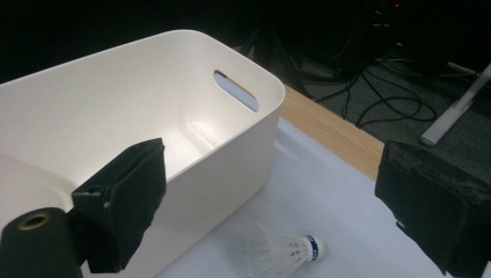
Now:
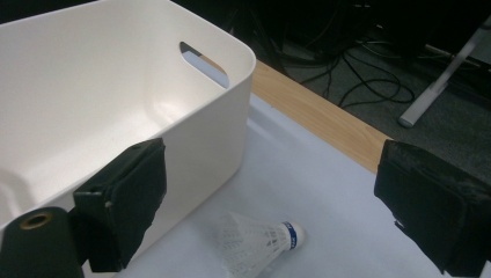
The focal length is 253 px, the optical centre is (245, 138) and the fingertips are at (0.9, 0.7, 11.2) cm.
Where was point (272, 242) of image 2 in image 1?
[296, 253]
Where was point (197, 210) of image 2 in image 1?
[226, 221]
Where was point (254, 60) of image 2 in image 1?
[283, 92]
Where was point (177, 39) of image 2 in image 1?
[212, 68]
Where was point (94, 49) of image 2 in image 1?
[141, 76]
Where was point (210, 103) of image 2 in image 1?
[247, 129]
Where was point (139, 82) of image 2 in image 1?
[176, 104]
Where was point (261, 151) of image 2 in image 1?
[284, 168]
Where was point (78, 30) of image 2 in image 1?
[130, 62]
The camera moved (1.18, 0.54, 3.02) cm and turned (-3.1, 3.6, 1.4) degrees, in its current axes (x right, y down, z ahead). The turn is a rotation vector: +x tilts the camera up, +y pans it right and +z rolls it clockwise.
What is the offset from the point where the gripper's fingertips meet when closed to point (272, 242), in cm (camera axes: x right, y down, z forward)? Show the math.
Same point in image 1: (296, 253)
Lens distortion: small
Without the rotation = (296, 253) rotated by (3.1, -3.6, -1.4) degrees = (281, 235)
Parallax in x = 281 − 272 = 9 px, too small to triangulate
Depth ≈ 22.0 cm
Right of the camera = (x − centre x) × depth ÷ focal length = (272 − 245) × 22.0 ÷ 253 = 2.3 cm
Down from the camera = (y − centre y) × depth ÷ focal length = (242 − 138) × 22.0 ÷ 253 = 9.0 cm
From the fingertips = (right, down, depth) − fingertips = (2.3, 9.0, 22.0) − (0.9, 0.7, 11.2) = (1.4, 8.3, 10.8) cm
Would closing now pinch that exact spot? no
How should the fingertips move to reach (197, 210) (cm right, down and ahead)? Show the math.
Same point in image 1: (226, 221)
Lens distortion: small
Without the rotation = (226, 221) rotated by (3.1, -3.6, -1.4) degrees = (212, 207)
Parallax in x = 212 − 197 = 15 px
Pixels from centre = 212 − 245 = -33 px
Depth = (focal length × move right − pixels from centre × move ahead) ÷ parallax = (253 × 1.18 − (-33) × 3.02) ÷ 15 = (298.54 − (-99.66)) ÷ 15 = 398.2 ÷ 15 = 26.5 cm
Right of the camera = (x − centre x) × depth ÷ focal length = (197 − 245) × 26.5 ÷ 253 = -5.0 cm
Down from the camera = (y − centre y) × depth ÷ focal length = (210 − 138) × 26.5 ÷ 253 = 7.5 cm
From the fingertips = (right, down, depth) − fingertips = (-5.0, 7.5, 26.5) − (0.9, 0.7, 11.2) = (-5.9, 6.8, 15.3) cm
Would closing now pinch that exact spot? no
